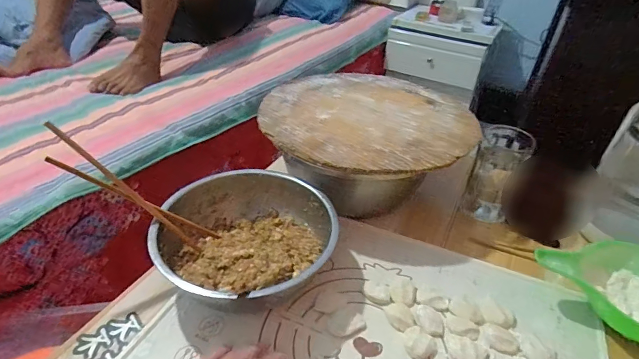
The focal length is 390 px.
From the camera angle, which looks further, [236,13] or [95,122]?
[236,13]

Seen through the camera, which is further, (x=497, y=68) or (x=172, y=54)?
(x=497, y=68)

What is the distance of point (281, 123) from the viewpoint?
61.3cm

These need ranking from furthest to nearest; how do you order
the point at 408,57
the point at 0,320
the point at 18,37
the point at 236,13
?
the point at 408,57
the point at 236,13
the point at 18,37
the point at 0,320

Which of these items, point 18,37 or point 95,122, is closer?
point 95,122

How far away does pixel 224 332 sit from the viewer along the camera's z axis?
456 mm

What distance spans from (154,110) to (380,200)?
2.204 ft

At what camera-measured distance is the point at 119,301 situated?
0.487 meters

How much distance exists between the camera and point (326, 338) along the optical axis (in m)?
0.457

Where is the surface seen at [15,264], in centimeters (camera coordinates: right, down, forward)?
(-54.1, 15.1, 69.3)

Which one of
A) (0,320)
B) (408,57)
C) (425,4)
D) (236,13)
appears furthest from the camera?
(425,4)

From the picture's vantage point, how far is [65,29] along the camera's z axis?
1217 mm

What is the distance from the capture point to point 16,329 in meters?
0.695

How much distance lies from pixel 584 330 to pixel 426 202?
0.272 meters

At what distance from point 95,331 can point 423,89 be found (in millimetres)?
667

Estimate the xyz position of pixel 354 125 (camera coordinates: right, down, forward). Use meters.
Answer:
(0.055, -0.086, 0.620)

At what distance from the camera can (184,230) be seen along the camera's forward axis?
52.1 cm

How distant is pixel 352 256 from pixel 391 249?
0.065m

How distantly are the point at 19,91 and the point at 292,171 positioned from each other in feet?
2.779

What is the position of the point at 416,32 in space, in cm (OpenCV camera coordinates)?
(45.0, -68.2, 180.3)

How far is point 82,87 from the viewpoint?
1.027 m

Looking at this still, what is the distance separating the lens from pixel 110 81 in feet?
3.456

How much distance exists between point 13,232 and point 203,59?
828 mm
